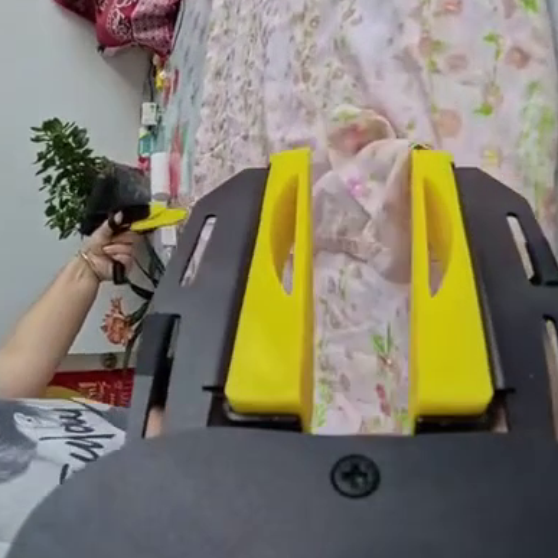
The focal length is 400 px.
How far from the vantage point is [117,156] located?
1.65m

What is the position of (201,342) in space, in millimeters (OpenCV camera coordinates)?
(-14, 12, 76)

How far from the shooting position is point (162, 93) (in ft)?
4.18

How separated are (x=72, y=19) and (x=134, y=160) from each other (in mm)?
689

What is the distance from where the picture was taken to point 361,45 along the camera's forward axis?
0.824 feet

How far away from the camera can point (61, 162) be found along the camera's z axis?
3.986ft

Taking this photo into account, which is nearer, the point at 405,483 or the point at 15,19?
the point at 405,483

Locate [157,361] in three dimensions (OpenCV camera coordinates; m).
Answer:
(-0.023, 0.016, 0.076)

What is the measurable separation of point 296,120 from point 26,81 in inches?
64.24

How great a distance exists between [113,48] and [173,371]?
5.891ft

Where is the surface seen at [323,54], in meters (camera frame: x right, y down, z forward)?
(0.034, -0.188, 0.303)

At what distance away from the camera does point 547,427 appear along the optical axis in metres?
0.06

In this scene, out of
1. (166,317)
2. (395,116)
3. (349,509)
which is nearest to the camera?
(349,509)

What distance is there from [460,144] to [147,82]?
5.706 ft

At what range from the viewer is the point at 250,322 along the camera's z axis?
77 mm

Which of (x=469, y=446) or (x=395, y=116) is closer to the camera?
(x=469, y=446)

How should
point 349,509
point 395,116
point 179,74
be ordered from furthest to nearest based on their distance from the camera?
point 179,74 → point 395,116 → point 349,509

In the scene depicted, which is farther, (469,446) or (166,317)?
(166,317)

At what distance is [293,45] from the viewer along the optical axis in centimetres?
35.3

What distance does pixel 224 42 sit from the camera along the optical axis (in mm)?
596

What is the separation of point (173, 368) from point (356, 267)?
0.22 m

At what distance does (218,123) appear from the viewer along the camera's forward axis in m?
0.61

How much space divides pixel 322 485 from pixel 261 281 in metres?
0.04
